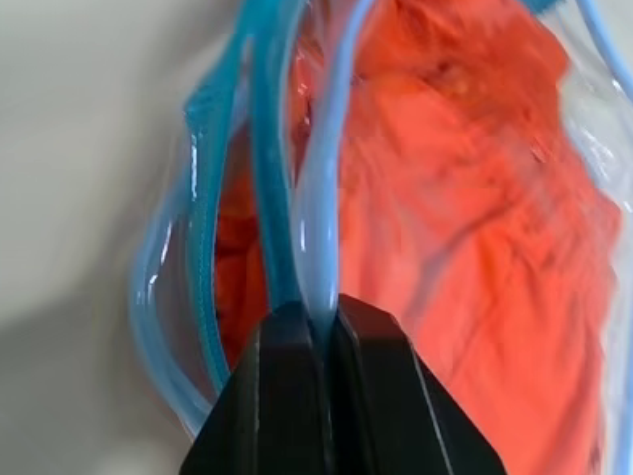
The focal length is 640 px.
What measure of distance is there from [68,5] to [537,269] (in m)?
0.154

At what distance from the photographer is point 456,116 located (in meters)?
0.199

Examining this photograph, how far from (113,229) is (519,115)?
15.4 centimetres

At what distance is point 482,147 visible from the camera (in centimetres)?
20.3

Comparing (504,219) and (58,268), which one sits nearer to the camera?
(58,268)

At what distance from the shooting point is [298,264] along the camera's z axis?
94mm

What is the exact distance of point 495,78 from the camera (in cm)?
22.1

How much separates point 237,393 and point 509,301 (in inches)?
5.44

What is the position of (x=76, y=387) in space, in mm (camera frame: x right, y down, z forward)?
(-44, 27, 114)

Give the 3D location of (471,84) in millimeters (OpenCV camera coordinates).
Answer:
(50, -49, 210)

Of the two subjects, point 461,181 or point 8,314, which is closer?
point 8,314

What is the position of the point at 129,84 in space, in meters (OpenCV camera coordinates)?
(-0.042, -0.034, 0.143)

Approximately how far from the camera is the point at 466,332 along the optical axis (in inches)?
6.78

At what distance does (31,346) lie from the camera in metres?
0.111

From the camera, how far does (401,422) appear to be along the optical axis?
66mm

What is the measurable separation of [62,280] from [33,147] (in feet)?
0.090

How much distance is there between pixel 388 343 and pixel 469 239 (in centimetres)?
11.3

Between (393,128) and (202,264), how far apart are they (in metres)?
0.079

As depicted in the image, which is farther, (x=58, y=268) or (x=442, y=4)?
(x=442, y=4)

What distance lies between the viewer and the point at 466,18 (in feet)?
0.713

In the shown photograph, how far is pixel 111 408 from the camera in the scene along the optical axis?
0.117 metres
